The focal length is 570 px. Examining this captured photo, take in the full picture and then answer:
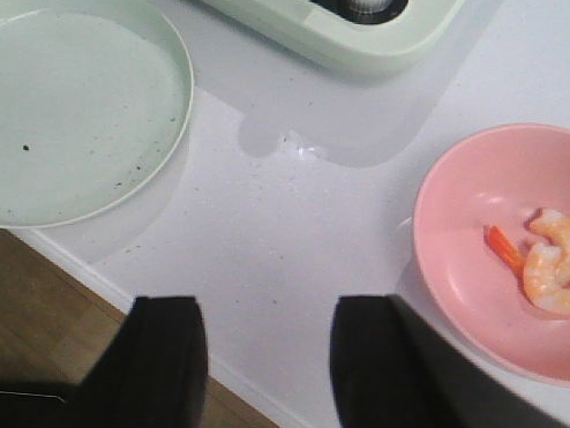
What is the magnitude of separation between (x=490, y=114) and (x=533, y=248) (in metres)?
0.10

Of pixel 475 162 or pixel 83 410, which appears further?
pixel 475 162

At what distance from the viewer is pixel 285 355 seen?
0.32 metres

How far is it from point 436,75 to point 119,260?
243 millimetres

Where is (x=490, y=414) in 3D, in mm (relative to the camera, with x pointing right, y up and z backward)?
(27, -26, -77)

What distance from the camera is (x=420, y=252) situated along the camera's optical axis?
0.28 m

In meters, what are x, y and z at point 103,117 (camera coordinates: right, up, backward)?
(-0.118, 0.063, -0.361)

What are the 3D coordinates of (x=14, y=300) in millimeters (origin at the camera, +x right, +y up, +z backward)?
(-518, -166, -1079)

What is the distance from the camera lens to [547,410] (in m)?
0.32

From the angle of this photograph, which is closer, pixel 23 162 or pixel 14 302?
pixel 23 162

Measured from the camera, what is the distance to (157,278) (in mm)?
328

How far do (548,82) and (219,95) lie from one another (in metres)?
0.22

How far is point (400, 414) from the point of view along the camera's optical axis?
0.08 metres

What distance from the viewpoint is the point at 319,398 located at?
1.022ft

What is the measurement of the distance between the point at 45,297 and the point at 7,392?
20.0 cm

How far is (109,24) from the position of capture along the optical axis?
0.39 m

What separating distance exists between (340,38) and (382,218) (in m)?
0.11

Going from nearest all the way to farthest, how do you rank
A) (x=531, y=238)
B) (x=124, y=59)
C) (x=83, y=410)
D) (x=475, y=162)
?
1. (x=83, y=410)
2. (x=475, y=162)
3. (x=531, y=238)
4. (x=124, y=59)

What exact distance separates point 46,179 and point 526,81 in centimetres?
32.3

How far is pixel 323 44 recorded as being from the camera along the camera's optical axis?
0.34 meters

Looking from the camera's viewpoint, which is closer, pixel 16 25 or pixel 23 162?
pixel 23 162

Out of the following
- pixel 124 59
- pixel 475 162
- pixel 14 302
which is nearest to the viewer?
pixel 475 162

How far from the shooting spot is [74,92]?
14.45 inches
